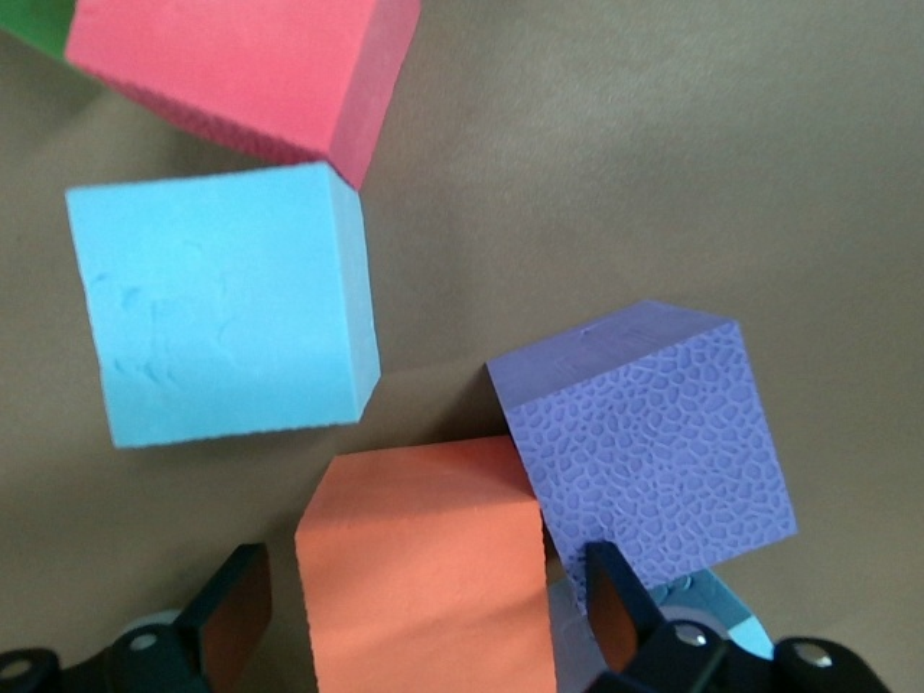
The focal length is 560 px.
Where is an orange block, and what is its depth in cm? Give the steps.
Pixel: (425, 565)
Opposite edges: (302, 584), (544, 563)
Size in the image = √((544 - 302)² + (584 - 563)²) = 243 px
Real size ≈ 6.1 cm
Distance from the camera = focal length × real size / size in the image = 560 × 6.1 / 243 = 14.1 cm
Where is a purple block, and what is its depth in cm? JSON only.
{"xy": [651, 432], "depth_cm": 13.8}
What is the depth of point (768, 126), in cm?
18.8
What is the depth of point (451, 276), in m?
0.190
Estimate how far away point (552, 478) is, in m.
0.140
